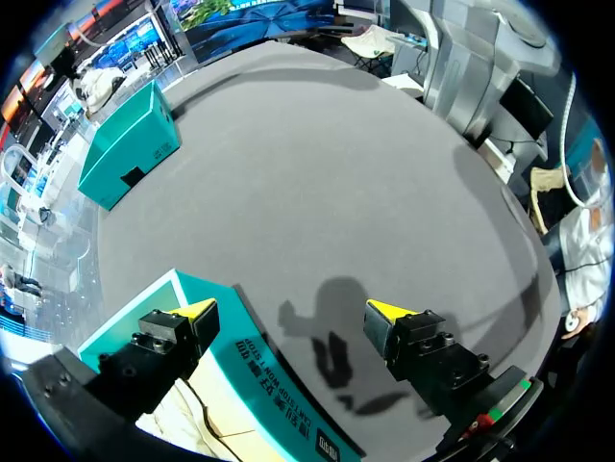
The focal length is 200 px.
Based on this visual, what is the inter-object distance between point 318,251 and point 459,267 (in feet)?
0.794

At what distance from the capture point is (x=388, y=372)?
8.62 inches

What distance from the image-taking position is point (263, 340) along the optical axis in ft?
0.820

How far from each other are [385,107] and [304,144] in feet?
0.811

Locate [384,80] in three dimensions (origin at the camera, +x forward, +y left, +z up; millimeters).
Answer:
(803, -447, 804)

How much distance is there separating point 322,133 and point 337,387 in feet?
1.479

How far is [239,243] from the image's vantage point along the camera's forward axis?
1.028 feet

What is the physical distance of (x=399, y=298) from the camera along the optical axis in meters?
0.257

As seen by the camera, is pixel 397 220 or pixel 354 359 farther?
pixel 397 220

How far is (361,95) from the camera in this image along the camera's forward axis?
0.430m

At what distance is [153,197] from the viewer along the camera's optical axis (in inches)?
14.92

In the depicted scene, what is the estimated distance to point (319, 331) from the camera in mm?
254

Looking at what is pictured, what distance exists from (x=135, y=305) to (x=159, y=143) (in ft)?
1.358

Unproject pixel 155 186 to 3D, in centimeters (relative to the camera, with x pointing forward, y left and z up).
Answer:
(39.2, 35.4, 10.7)

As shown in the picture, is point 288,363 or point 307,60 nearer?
point 288,363

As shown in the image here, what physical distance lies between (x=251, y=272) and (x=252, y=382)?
170 mm

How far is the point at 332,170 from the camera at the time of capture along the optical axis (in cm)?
34.6

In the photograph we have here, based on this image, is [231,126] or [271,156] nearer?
[271,156]

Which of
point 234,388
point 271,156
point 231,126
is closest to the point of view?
point 234,388

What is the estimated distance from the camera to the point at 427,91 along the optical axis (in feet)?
2.018

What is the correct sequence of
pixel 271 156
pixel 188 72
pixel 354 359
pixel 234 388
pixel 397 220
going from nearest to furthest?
pixel 234 388 < pixel 354 359 < pixel 397 220 < pixel 271 156 < pixel 188 72

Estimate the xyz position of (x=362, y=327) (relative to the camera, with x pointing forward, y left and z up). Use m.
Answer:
(0.249, -0.085, -0.134)

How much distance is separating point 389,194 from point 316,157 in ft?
0.489
